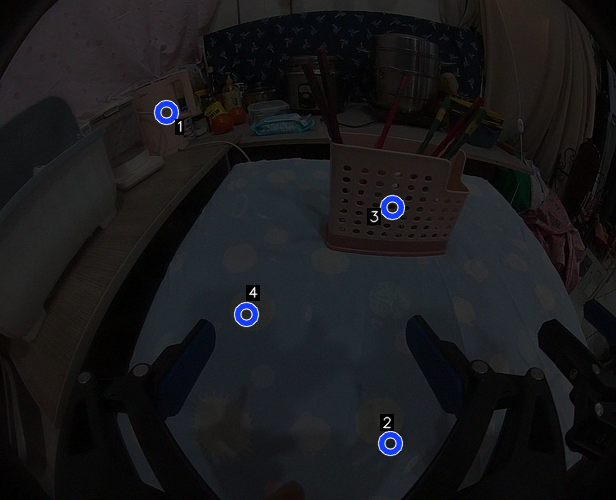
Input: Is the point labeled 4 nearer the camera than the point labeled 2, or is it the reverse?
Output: The point labeled 2.
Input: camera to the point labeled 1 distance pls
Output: About 49.4cm.
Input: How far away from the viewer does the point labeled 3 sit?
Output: About 27.0cm.
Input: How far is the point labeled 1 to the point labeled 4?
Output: About 61.6cm.
